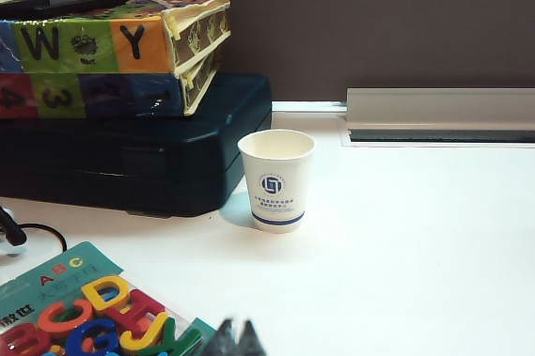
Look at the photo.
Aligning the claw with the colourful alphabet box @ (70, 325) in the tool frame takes 119 millimeters to the left and 133 millimeters down.
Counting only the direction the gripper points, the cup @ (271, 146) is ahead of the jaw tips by 326 millimeters.
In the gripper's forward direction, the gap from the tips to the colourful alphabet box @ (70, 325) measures 116 millimeters.
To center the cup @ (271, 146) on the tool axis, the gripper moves 1 millimeter to the left and 113 millimeters down.
